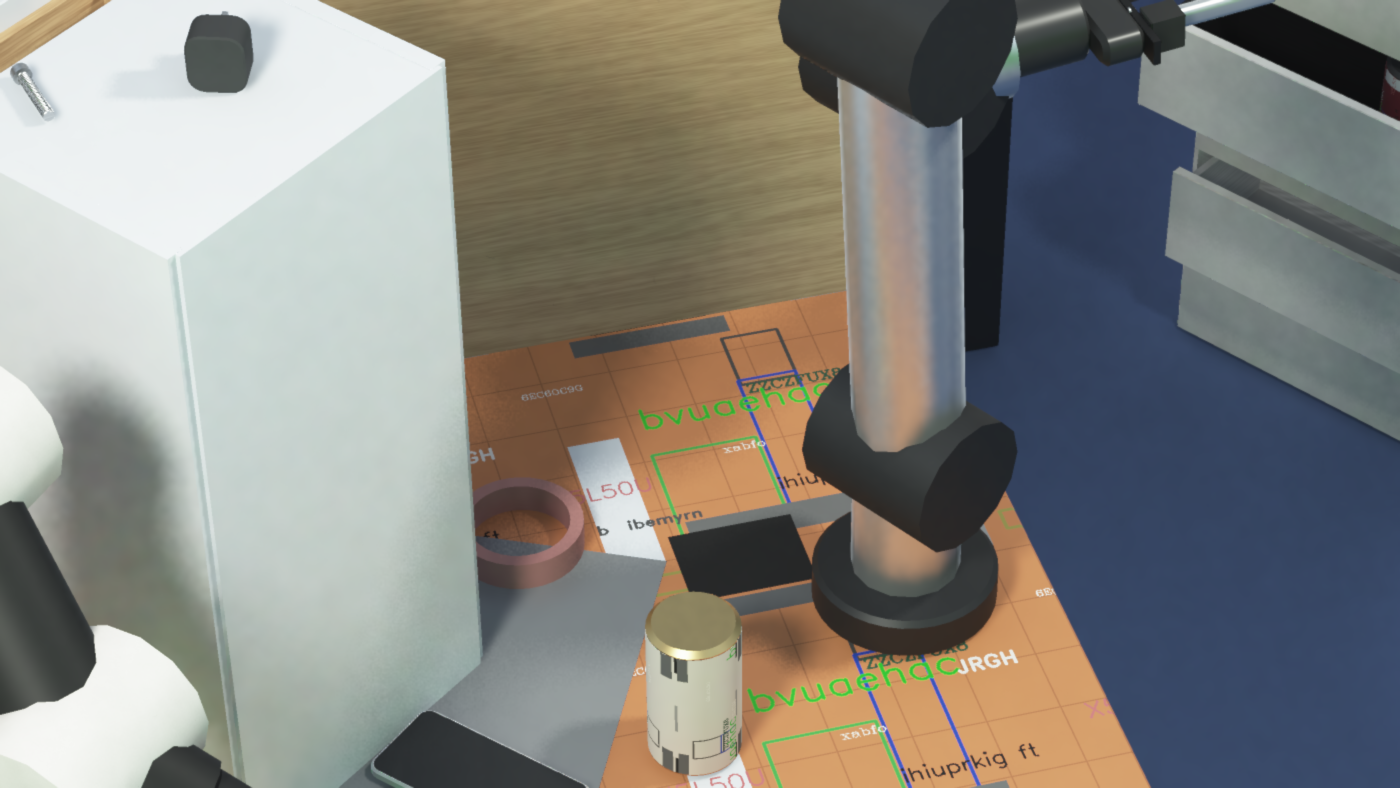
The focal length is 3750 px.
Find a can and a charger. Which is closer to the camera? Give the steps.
Can: at (694, 683), depth: about 255.2 cm
Charger: at (218, 53), depth: about 231.6 cm
Compare the depths: 231.6 < 255.2
Closer to the camera: charger
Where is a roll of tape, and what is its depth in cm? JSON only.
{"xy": [540, 562], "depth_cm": 274.6}
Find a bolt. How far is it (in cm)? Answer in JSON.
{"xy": [31, 89], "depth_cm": 232.5}
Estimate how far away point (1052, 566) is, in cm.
397.7
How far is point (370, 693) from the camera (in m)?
2.594
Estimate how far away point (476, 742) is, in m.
2.630
